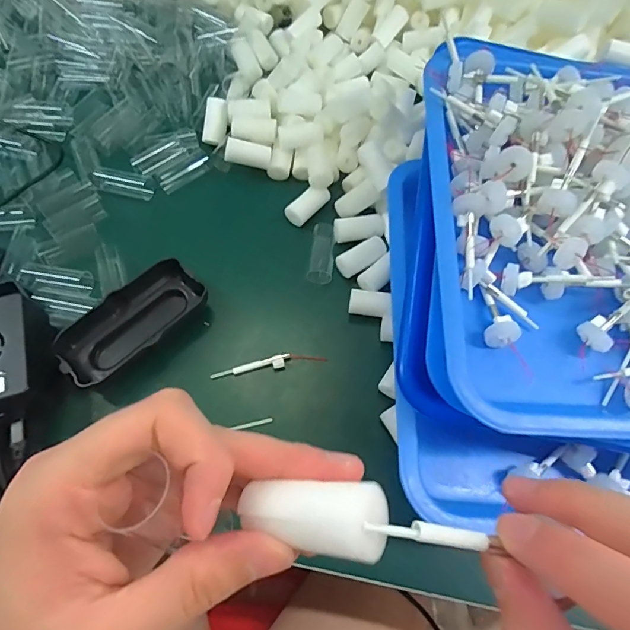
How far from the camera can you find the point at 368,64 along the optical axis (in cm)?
46.6

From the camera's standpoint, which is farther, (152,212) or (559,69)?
(152,212)

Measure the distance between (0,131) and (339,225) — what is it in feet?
1.101

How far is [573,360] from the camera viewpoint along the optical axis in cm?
28.0

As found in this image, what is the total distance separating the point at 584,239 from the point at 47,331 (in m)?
0.374

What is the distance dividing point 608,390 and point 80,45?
57.9 centimetres

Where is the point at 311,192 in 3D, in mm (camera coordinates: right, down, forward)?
(-3, -109, 393)

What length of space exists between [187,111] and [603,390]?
43.3 centimetres

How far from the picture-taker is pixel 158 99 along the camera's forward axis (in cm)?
45.2

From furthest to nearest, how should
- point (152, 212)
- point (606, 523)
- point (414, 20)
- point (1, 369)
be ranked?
point (414, 20) → point (152, 212) → point (1, 369) → point (606, 523)

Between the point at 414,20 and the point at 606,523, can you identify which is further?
the point at 414,20

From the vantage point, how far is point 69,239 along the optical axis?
37.5 cm

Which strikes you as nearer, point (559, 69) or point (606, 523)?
point (606, 523)

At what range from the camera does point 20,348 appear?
287mm

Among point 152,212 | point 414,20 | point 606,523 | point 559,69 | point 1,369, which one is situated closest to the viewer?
point 606,523

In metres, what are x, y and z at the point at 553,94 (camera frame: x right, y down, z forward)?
(0.158, -0.146, 0.293)

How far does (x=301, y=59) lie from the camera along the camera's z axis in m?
0.450

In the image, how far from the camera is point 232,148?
0.399 m

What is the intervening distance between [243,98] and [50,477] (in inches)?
15.51

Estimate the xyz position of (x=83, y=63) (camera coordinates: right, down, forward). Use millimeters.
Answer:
(-244, -265, 467)

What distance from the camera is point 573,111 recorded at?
0.919 feet

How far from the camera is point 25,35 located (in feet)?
1.552

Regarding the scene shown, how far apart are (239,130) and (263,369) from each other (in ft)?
0.738
